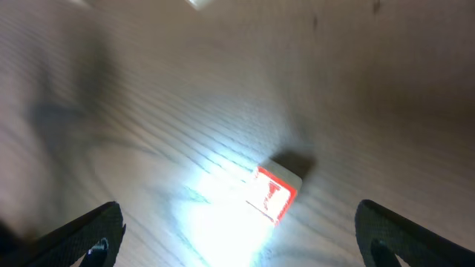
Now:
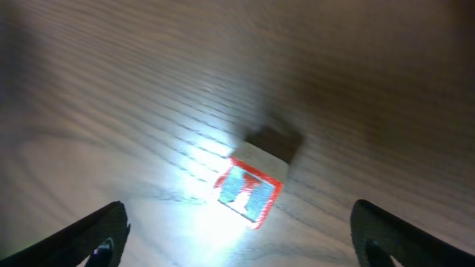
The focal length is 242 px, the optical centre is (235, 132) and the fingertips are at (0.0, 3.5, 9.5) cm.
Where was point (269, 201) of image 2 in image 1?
[285, 204]
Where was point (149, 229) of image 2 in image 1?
[183, 226]
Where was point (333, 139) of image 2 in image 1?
[339, 163]
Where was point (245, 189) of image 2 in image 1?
[267, 193]
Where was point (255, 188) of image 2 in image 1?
[275, 193]
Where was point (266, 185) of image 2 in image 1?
[284, 191]
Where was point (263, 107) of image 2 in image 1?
[285, 133]
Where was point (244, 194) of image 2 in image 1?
[266, 197]
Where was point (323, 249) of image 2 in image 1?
[328, 254]
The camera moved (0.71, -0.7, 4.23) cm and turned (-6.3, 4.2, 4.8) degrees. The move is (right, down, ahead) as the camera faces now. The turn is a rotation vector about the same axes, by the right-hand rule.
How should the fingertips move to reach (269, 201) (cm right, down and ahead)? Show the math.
Match in image 1: (285, 204)
Lens distortion: small
Without the rotation = (285, 204) rotated by (6.3, -4.2, -4.8) degrees = (270, 172)
Disparity in y = 172 - 201 = -29 px
Pixels from centre = 172 - 132 = 40 px
Depth = (focal length · move down - pixels from centre · move ahead) / disparity = (242 · (-0.7) - 40 · 4.23) / (-29) = (-169.4 - 169.2) / (-29) = -338.6 / (-29) = 11.7 cm
Right of the camera = (x - centre x) · depth / focal length = (269 - 235) · 11.7 / 242 = 1.6 cm
Down from the camera = (y - centre y) · depth / focal length = (201 - 132) · 11.7 / 242 = 3.3 cm
From the fingertips = (right, down, depth) - fingertips = (1.6, 3.3, 11.7) - (0.0, 3.5, 9.5) = (1.6, -0.2, 2.2) cm
If I closed now, would that point be between the fingertips? no
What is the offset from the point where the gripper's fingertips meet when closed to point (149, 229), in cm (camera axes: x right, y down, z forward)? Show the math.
Match in image 1: (183, 226)
Lens distortion: small
Without the rotation = (183, 226) rotated by (6.3, -4.2, -4.8) degrees = (173, 202)
Disparity in y = 202 - 229 = -27 px
Pixels from centre = 202 - 132 = 70 px
Depth = (focal length · move down - pixels from centre · move ahead) / disparity = (242 · (-0.7) - 70 · 4.23) / (-27) = (-169.4 - 296.1) / (-27) = -465.5 / (-27) = 17.2 cm
Right of the camera = (x - centre x) · depth / focal length = (149 - 235) · 17.2 / 242 = -6.1 cm
Down from the camera = (y - centre y) · depth / focal length = (229 - 132) · 17.2 / 242 = 6.9 cm
From the fingertips = (right, down, depth) - fingertips = (-6.1, 6.9, 17.2) - (0.0, 3.5, 9.5) = (-6.1, 3.4, 7.7) cm
If I closed now, would that point be between the fingertips? no
